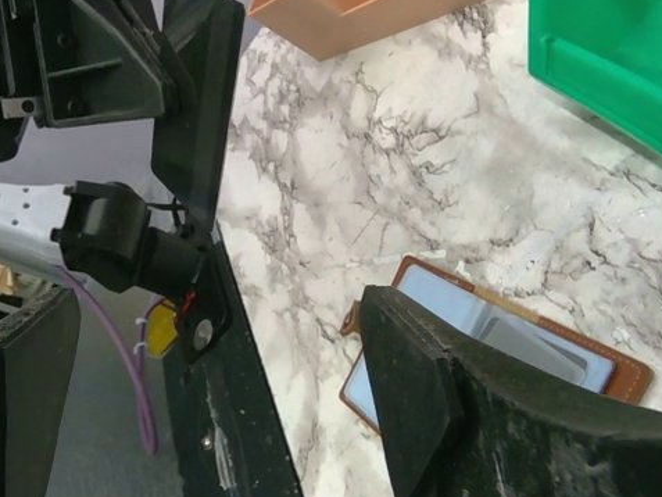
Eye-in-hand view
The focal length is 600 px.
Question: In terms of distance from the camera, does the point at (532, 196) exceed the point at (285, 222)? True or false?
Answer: False.

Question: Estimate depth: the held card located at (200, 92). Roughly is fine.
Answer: 21 cm.

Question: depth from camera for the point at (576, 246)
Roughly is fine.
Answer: 32 cm.

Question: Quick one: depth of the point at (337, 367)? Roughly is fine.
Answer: 42 cm.

